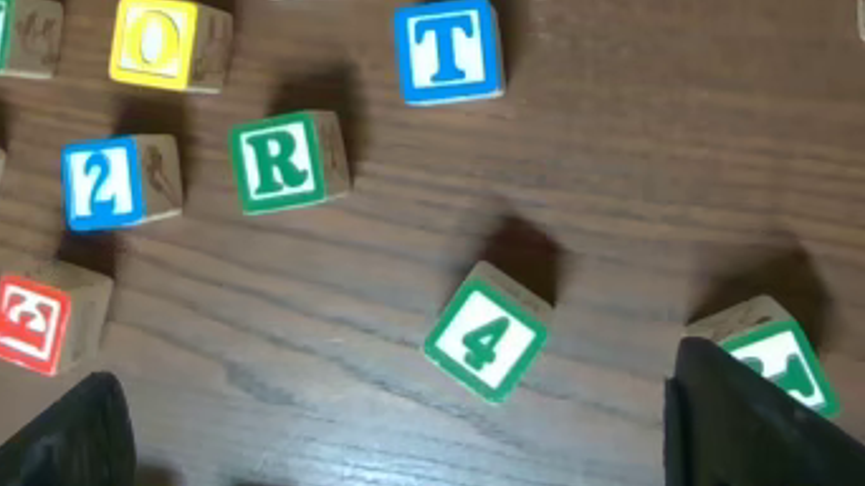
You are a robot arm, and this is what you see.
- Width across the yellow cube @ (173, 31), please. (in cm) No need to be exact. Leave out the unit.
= 4
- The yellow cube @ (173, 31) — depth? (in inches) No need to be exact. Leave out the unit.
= 11
